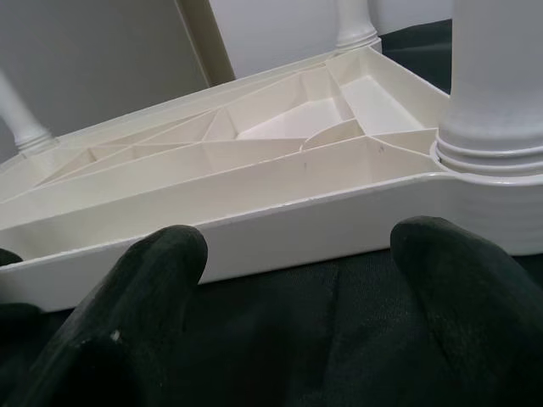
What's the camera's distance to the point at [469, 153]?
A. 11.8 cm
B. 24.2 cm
A
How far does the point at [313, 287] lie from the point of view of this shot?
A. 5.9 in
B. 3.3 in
A
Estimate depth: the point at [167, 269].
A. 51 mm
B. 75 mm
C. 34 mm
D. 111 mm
B
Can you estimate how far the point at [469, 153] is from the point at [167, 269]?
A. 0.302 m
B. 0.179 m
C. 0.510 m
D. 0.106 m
D
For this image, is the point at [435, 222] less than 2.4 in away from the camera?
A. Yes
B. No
B
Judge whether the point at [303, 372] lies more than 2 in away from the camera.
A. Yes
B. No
A
